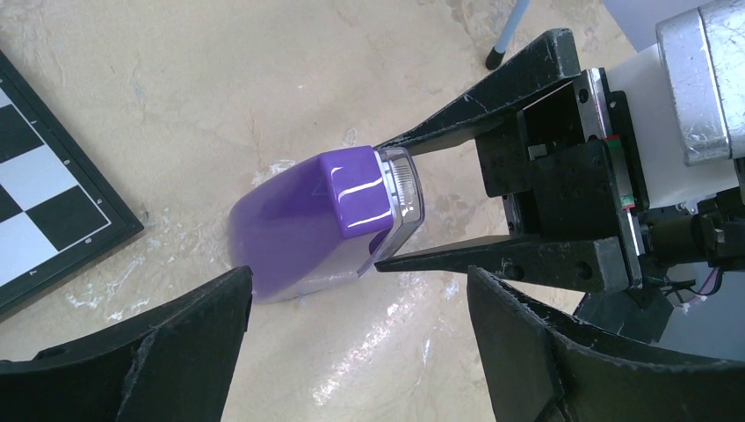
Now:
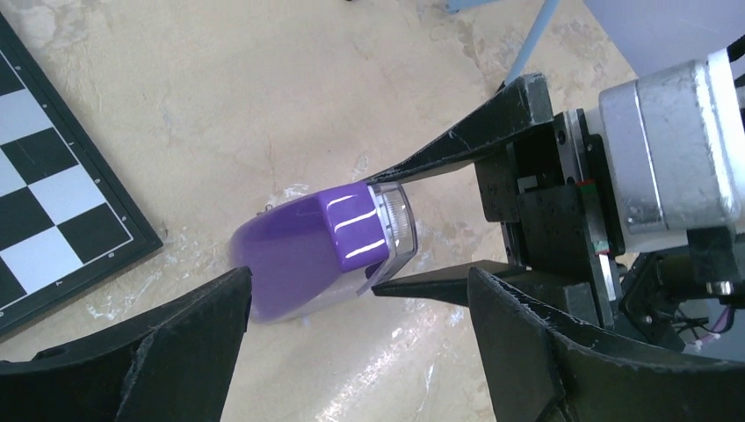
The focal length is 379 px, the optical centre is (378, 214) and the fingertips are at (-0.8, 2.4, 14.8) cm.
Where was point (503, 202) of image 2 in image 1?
[511, 173]
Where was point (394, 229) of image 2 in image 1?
[401, 197]
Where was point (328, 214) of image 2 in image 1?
[332, 180]
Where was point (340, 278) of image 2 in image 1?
[341, 246]
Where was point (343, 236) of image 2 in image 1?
[348, 204]
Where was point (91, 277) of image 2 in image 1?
[68, 264]
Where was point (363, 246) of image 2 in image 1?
[368, 215]
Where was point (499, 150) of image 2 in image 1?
[509, 119]
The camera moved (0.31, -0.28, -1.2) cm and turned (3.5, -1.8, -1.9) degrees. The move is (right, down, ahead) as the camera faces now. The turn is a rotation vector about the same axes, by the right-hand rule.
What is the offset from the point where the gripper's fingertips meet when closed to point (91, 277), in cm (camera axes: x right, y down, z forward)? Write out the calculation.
Same point in image 1: (68, 264)
Lens distortion: small
Without the rotation = (68, 264) rotated by (-3.5, 1.8, 1.9) degrees = (83, 276)
Disparity in x = 83 - 91 = -8 px, too small to triangulate
Depth: about 27.6 cm
Right of the camera: about -21.2 cm
Down from the camera: about 4.7 cm
From the fingertips = (right, down, depth) - fingertips = (-21.2, 4.7, 27.6) - (-0.8, 2.4, 14.8) = (-20.4, 2.3, 12.8) cm
Would the fingertips close on that exact spot? no
